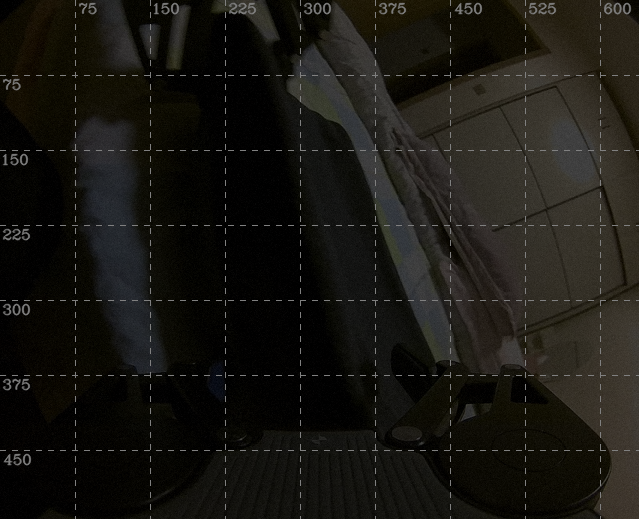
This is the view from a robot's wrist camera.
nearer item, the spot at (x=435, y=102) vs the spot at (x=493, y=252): spot at (x=493, y=252)
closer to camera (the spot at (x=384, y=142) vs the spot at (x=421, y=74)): spot at (x=384, y=142)
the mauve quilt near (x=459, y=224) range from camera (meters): 0.80
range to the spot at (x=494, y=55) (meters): 1.95
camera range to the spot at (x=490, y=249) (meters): 0.77
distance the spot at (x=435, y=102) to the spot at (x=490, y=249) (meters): 1.95
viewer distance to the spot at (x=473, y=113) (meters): 1.89
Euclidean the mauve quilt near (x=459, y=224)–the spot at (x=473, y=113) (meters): 1.82
